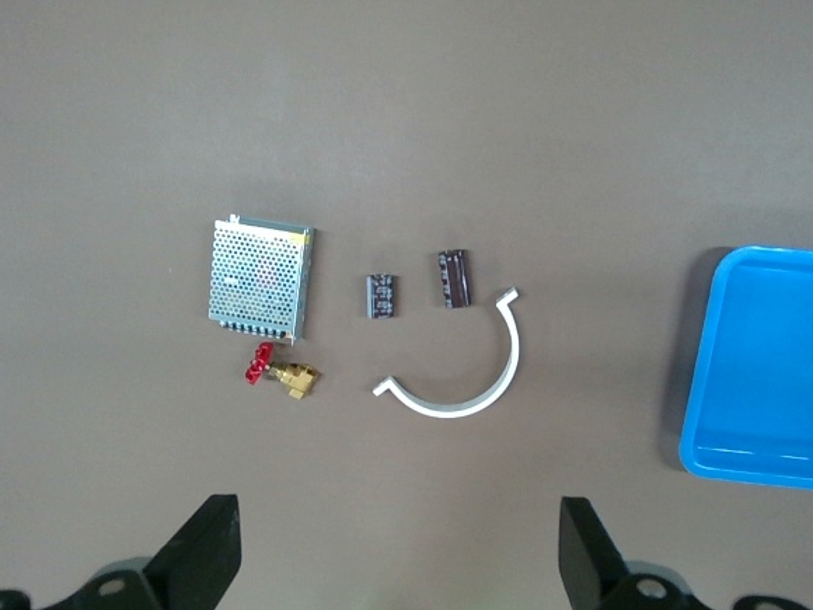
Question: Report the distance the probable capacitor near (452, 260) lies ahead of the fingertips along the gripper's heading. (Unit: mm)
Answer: Approx. 434 mm

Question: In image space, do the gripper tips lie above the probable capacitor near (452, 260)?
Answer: No

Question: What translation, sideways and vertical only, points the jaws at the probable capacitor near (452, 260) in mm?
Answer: 30 mm to the right, 91 mm up

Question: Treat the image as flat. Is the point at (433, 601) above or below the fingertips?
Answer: Below

